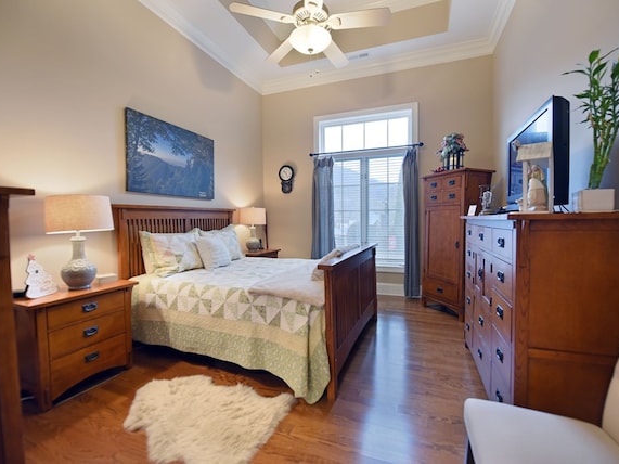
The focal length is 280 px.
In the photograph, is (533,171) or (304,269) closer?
(533,171)

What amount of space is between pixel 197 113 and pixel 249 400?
3.14 metres

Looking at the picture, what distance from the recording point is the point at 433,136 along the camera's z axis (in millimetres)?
3775

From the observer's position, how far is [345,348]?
204cm

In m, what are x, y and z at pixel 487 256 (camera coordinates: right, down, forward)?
(1.13, 0.16, 1.73)

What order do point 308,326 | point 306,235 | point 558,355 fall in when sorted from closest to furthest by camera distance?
point 558,355, point 308,326, point 306,235

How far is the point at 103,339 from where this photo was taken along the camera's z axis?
6.54 ft

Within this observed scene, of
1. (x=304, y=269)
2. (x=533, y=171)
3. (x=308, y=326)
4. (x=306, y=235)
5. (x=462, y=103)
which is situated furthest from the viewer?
(x=306, y=235)

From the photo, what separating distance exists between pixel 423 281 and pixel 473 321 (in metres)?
1.47

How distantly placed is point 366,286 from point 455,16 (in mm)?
3137

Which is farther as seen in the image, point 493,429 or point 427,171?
point 427,171

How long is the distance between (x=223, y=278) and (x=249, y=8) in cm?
220

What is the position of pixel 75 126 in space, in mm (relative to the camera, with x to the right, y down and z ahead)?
(-1835, -829, 2198)

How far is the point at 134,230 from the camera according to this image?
8.57 feet

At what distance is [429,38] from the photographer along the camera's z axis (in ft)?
11.1

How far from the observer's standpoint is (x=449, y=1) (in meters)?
3.12

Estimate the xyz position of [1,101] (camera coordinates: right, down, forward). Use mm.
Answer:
(-1978, -840, 1811)

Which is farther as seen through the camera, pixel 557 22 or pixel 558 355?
pixel 557 22

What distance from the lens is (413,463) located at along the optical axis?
1.30 metres

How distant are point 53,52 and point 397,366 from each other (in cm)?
349

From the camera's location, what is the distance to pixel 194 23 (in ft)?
10.3

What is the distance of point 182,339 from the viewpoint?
2.18 metres

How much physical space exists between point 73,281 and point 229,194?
7.45 ft
